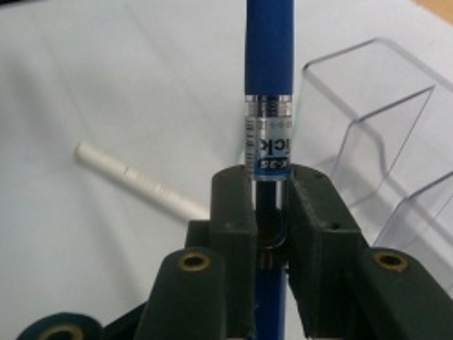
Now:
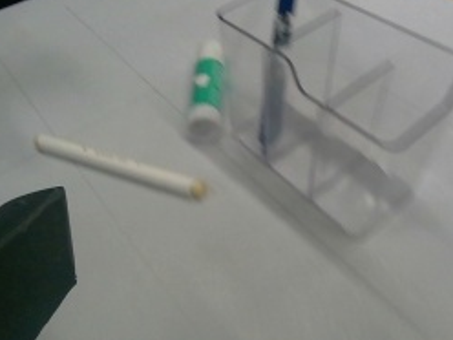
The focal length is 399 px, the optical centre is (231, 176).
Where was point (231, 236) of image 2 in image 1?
hidden
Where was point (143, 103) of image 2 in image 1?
[192, 128]
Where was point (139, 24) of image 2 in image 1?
[199, 39]
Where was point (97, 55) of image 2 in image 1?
[151, 65]
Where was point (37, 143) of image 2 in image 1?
[77, 153]
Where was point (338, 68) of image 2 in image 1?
[415, 142]
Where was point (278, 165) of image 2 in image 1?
hidden
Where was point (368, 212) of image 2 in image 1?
hidden
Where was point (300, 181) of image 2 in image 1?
hidden
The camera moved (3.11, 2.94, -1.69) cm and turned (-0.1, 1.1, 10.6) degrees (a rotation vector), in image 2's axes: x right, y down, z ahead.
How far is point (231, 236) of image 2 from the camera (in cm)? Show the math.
In image 1: hidden, so can't triangulate
Estimated depth ≈ 25.3 cm
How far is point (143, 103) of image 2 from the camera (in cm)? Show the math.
In image 1: (192, 128)
Lens distortion: small
Without the rotation = (192, 128) rotated by (0.1, -1.1, -10.6) degrees = (176, 136)
Shift in x = 176 − 143 = 33 px
Pixels from centre = 176 − 231 = -55 px
Depth = (focal length × move right − pixels from centre × move ahead) ÷ shift = (399 × 3.11 − (-55) × (-1.69)) ÷ 33 = (1240.89 − 92.95) ÷ 33 = 1147.94 ÷ 33 = 34.8 cm
